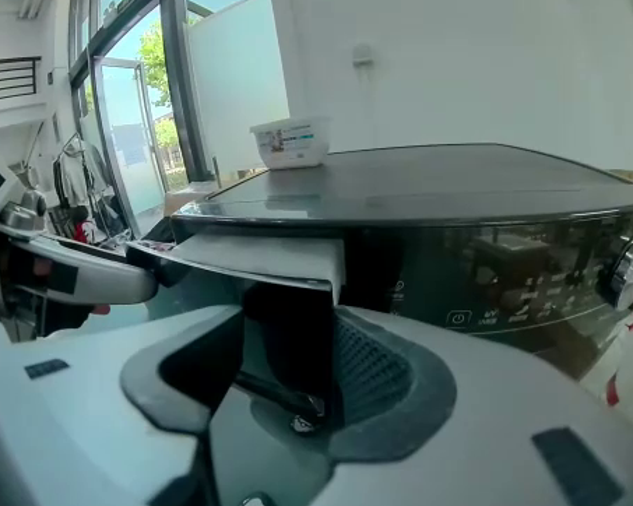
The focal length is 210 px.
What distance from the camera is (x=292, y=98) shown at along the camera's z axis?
2.547ft

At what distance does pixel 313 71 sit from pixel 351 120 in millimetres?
282

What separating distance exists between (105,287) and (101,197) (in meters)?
2.885

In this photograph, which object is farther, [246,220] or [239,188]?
[239,188]

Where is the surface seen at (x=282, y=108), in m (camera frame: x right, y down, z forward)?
(-0.188, -0.866, 1.062)

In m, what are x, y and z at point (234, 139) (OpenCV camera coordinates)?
(-0.573, -0.785, 1.251)

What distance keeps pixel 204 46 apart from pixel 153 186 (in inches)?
79.77

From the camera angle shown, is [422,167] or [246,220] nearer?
[246,220]

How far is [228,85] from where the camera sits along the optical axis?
3.446ft

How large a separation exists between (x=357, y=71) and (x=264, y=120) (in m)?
0.691

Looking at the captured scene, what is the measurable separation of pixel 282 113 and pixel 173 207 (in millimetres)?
906

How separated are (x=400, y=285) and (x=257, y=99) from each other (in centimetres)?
141.0

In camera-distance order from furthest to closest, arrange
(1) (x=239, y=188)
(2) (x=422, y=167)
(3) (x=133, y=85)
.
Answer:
(3) (x=133, y=85) → (1) (x=239, y=188) → (2) (x=422, y=167)

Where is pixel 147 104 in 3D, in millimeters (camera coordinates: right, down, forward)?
(-2186, -1842, 1750)

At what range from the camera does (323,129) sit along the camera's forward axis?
32.8 cm

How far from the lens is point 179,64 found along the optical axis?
0.943 m

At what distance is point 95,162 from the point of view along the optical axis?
4.949 feet

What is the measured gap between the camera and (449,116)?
2.291ft

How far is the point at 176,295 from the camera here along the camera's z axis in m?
0.130

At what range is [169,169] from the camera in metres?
2.177

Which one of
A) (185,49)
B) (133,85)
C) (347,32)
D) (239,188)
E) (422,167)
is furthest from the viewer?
(133,85)

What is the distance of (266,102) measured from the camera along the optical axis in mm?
1066

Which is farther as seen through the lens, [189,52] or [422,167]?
[189,52]
